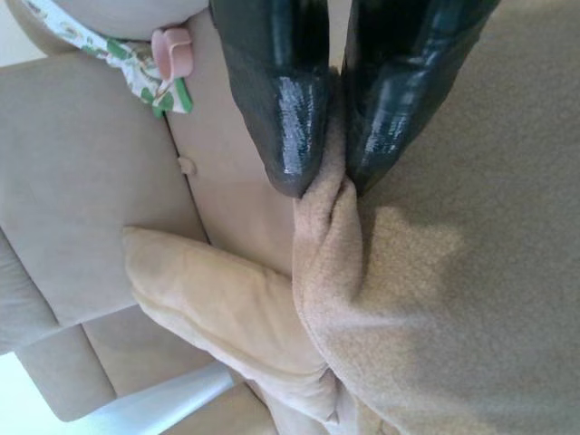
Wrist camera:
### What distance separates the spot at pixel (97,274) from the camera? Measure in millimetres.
roughly 866 mm

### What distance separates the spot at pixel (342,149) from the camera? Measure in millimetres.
roughly 76 mm

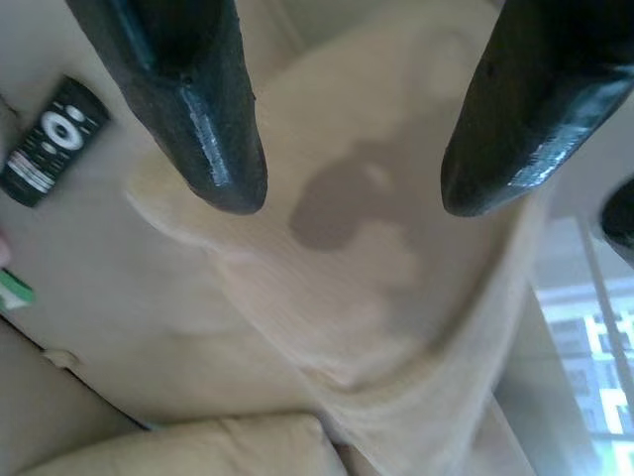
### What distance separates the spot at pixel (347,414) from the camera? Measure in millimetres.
roughly 201 mm

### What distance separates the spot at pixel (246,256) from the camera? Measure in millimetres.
roughly 130 mm

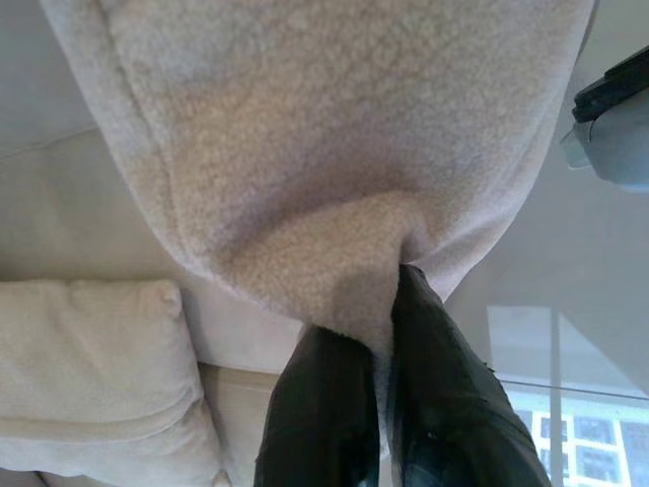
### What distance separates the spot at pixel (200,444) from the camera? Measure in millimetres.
roughly 458 mm

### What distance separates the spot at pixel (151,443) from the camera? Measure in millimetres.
roughly 423 mm

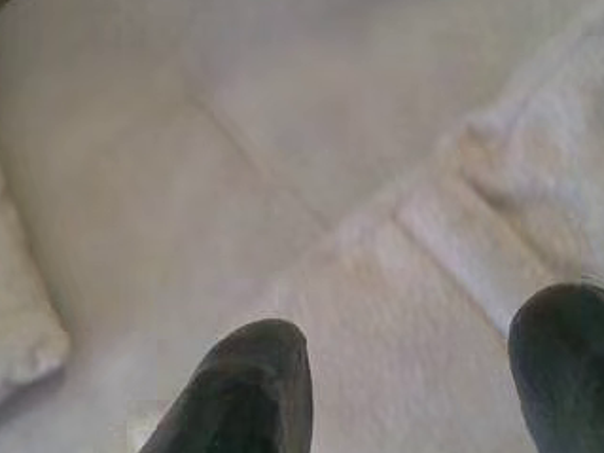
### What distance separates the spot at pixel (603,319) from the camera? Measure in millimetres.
roughly 86 mm

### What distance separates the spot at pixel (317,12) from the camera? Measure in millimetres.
roughly 486 mm

